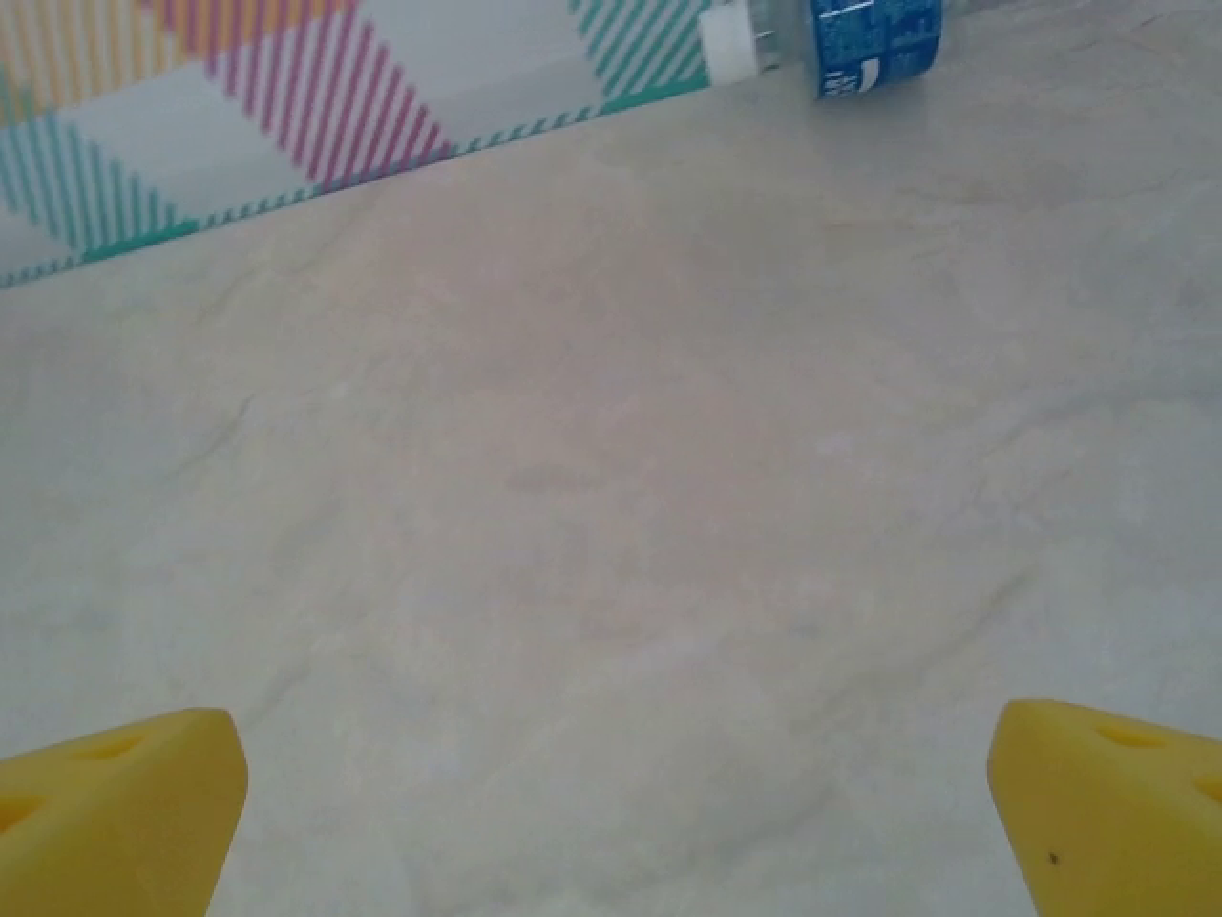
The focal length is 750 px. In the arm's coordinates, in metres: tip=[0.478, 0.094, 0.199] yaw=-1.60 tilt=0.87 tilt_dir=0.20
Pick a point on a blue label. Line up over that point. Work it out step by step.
Blue label: at (871, 42)
Where the gripper would land: (756, 754)
Offset right in the picture ≈ 0.071 m
Offset up in the picture ≈ 0.252 m
Picture right, in the arm's axes = (cos(yaw), sin(yaw)) = (cos(-1.60), sin(-1.60)) = (-0.029, -1.000)
Picture up, in the arm's axes = (-sin(yaw), cos(yaw)) = (1.000, -0.029)
Move = offset right * picture right + offset up * picture up = 0.071 * (-0.029, -1.000) + 0.252 * (1.000, -0.029) = (0.250, -0.078) m
Goal = tip + move = (0.478, 0.094) + (0.250, -0.078) = (0.728, 0.016) m
Distance to move = sqrt(0.250^2 + (-0.078)^2) = 0.262 m
Already lined up (within 0.02 m)? 0.262 >= 0.02, so no
